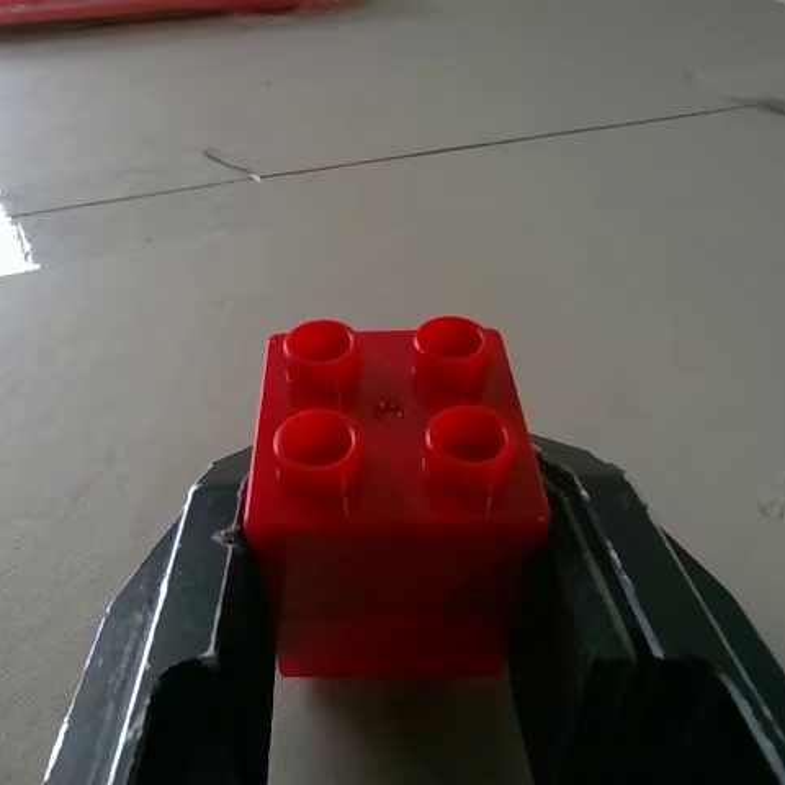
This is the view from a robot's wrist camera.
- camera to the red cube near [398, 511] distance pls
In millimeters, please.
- I'd estimate 65 millimeters.
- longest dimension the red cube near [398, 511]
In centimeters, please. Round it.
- close to 4 centimeters
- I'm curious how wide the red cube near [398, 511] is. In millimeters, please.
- 30 millimeters or so.
